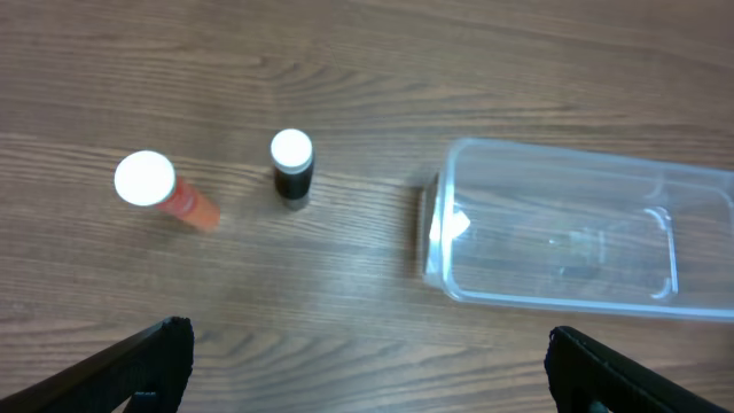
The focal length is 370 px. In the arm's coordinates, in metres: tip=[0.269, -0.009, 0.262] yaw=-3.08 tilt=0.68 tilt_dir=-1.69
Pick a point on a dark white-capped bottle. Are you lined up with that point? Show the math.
Dark white-capped bottle: pixel (291, 148)
Spot straight below the gripper: (324, 302)
Offset right in the picture: about -0.032 m
Offset up in the picture: about 0.109 m
Picture right, in the arm's axes = (cos(yaw), sin(yaw)) = (cos(-3.08), sin(-3.08)) = (-0.998, -0.062)
Picture up, in the arm's axes = (-sin(yaw), cos(yaw)) = (0.062, -0.998)
Move = offset right * picture right + offset up * picture up = -0.032 * (-0.998, -0.062) + 0.109 * (0.062, -0.998) = (0.039, -0.107) m
Goal = tip + move = (0.269, -0.009) + (0.039, -0.107) = (0.308, -0.116) m
Length of the move = sqrt(0.039^2 + (-0.107)^2) = 0.114 m
Lined up (within 0.02 m)? 0.114 >= 0.02, so no
